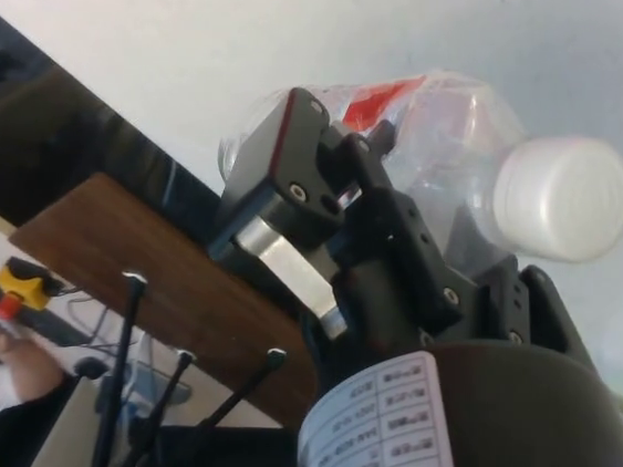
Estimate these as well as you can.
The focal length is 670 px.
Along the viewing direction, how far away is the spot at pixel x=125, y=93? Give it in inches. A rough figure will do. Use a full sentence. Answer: The spot at pixel x=125, y=93 is at a depth of 25 in.
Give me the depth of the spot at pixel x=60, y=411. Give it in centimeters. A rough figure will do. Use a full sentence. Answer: The estimated depth of the spot at pixel x=60, y=411 from the camera is 128 cm.
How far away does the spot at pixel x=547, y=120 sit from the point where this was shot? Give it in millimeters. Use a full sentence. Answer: The estimated depth of the spot at pixel x=547, y=120 from the camera is 480 mm.
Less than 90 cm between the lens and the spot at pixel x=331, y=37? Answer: Yes.
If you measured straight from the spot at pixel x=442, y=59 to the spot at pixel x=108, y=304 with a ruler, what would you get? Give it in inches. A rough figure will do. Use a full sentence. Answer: The straight-line distance between the spot at pixel x=442, y=59 and the spot at pixel x=108, y=304 is 35 in.
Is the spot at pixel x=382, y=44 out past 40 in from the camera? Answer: No.
